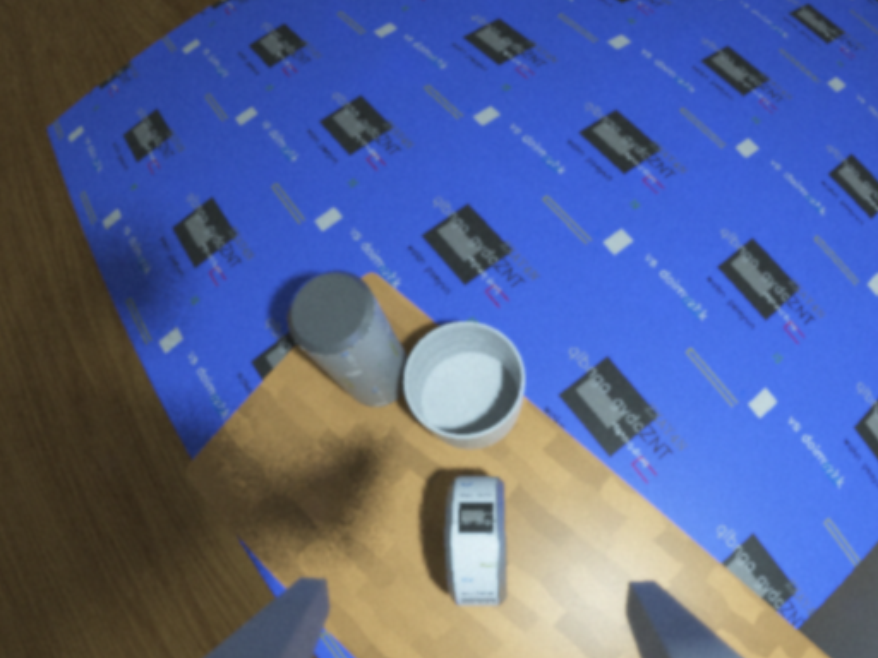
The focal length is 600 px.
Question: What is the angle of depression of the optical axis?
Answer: approx. 68 degrees

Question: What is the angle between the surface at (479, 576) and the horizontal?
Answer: approx. 31 degrees

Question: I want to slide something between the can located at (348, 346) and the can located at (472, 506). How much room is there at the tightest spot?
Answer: approx. 8.1 cm

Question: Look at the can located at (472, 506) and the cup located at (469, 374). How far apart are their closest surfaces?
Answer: approx. 2.3 cm

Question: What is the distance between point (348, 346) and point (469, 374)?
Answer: approx. 14.2 cm

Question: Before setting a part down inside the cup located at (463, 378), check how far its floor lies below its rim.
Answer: approx. 5.6 cm

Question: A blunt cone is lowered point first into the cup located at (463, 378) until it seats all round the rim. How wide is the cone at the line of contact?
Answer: approx. 7.6 cm

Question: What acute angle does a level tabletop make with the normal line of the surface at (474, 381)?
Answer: approx. 90 degrees

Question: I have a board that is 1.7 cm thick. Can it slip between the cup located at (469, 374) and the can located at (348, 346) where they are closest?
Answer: no

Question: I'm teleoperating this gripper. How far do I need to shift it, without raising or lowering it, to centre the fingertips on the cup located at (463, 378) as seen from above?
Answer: approx. 12.3 cm

